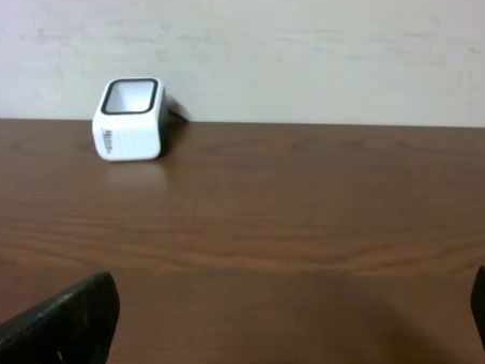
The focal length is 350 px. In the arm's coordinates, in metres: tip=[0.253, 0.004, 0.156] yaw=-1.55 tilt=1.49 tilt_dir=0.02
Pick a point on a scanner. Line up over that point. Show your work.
Scanner: at (129, 120)
Going straight down, the gripper lands: below the image
Error right in the image ≈ -0.217 m
Error up in the image ≈ 0.371 m
Image right, in the arm's axes = (cos(yaw), sin(yaw)) = (cos(-1.55), sin(-1.55)) = (0.021, -1.000)
Image up, in the arm's axes = (-sin(yaw), cos(yaw)) = (1.000, 0.021)
Move = error right × image right + error up × image up = -0.217 × (0.021, -1.000) + 0.371 × (1.000, 0.021) = (0.366, 0.225) m
New position = tip + move = (0.253, 0.004) + (0.366, 0.225) = (0.619, 0.229) m
Distance to move = √(0.366² + 0.225²) = 0.430 m
Already lined up (within 0.02 m)? 0.430 ≥ 0.02, so no
